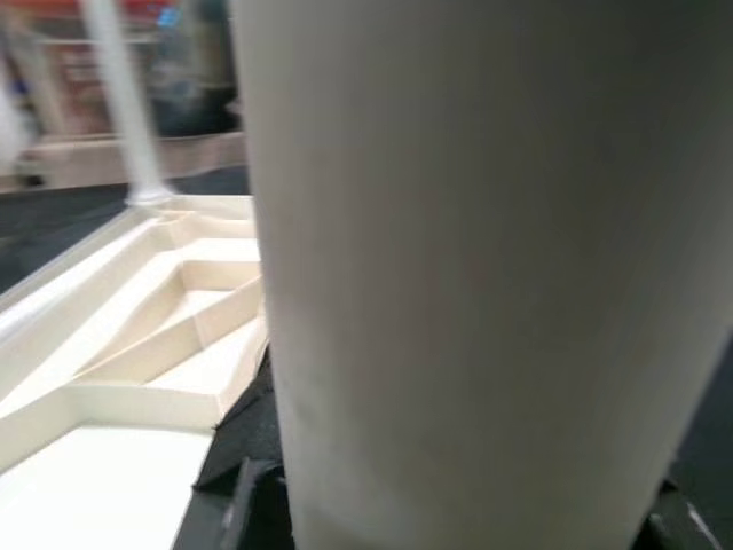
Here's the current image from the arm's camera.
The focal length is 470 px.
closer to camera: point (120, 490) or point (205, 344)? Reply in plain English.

Of the two, point (120, 490) and point (205, 344), the one nearest the camera is point (120, 490).

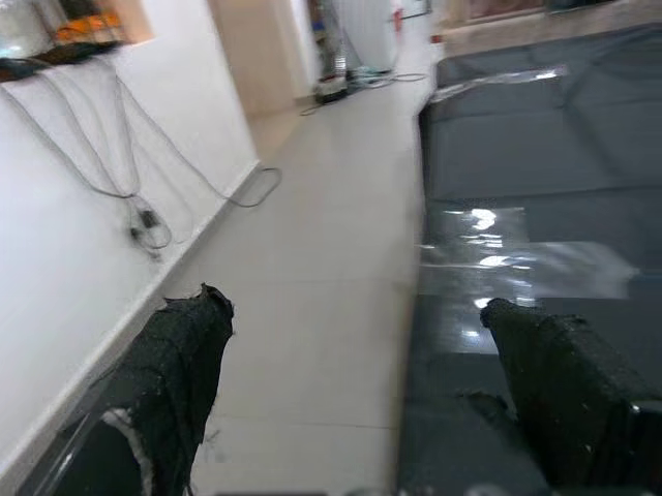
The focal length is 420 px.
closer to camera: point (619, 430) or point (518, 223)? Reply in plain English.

Of the two, point (619, 430) and point (518, 223), the one nearest the camera is point (619, 430).

